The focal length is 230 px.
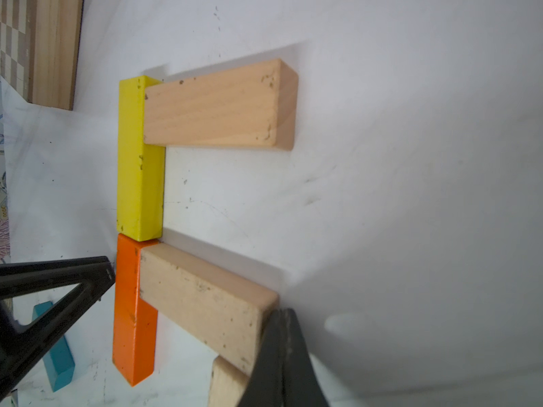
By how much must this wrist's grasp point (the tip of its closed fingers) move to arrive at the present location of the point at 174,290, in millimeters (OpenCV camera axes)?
(-53, -7, 20)

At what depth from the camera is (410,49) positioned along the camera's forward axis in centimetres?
6.7

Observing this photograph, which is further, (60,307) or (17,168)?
(17,168)

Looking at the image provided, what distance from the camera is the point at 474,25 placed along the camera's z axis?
0.059m

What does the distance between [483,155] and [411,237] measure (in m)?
0.029

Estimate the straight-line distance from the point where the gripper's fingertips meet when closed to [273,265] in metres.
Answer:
0.023

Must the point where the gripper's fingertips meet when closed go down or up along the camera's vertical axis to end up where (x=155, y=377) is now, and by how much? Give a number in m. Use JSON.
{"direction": "down", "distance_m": 0.063}

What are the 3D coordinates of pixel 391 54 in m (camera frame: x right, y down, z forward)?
(0.039, -0.045, 0.070)

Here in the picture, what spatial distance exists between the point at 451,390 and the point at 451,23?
10.1cm

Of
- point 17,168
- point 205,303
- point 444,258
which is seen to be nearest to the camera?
point 444,258

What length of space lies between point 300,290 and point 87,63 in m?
0.249

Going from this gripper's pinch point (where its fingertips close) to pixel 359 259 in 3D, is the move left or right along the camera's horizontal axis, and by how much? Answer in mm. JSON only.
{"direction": "right", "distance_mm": 27}

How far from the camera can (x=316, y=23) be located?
0.271ft

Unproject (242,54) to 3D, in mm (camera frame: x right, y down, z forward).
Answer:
(-13, -64, 104)

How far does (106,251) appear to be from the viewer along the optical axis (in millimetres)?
194

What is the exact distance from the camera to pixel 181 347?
0.144m

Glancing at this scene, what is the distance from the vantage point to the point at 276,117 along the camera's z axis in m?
0.079

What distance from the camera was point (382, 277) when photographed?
0.077m

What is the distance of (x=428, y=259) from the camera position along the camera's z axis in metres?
0.069

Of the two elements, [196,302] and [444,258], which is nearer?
[444,258]

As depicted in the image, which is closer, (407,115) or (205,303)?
(407,115)

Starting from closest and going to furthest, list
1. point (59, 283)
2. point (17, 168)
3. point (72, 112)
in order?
point (59, 283) < point (72, 112) < point (17, 168)

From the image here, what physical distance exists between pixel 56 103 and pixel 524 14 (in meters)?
0.305

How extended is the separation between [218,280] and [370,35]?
0.354 ft

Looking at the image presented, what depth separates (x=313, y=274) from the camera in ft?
0.300

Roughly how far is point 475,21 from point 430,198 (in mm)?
47

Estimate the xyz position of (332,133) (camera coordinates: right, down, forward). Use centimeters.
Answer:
(2.2, -2.4, 8.2)
